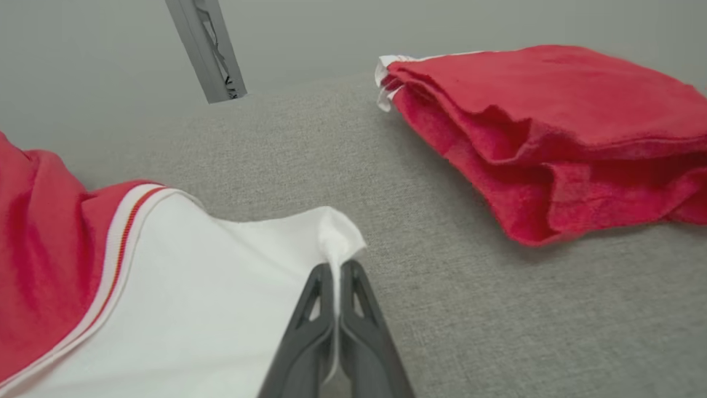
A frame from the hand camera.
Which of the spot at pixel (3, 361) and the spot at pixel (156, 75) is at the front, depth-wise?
spot at pixel (3, 361)
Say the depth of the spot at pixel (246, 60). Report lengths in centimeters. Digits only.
56.0
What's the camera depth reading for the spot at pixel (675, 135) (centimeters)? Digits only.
13.4
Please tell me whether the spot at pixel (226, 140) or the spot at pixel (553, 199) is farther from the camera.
spot at pixel (226, 140)
